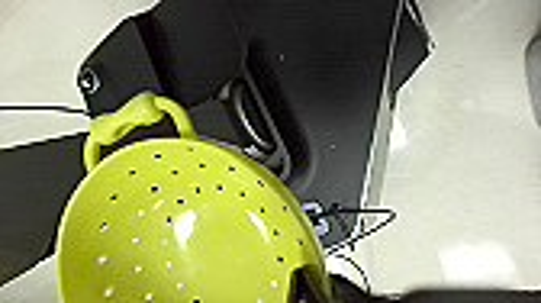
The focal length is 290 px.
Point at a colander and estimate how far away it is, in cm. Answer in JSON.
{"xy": [188, 230], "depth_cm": 16.4}
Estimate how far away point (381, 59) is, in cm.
38.3
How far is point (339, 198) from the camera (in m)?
0.42
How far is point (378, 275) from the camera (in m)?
0.79
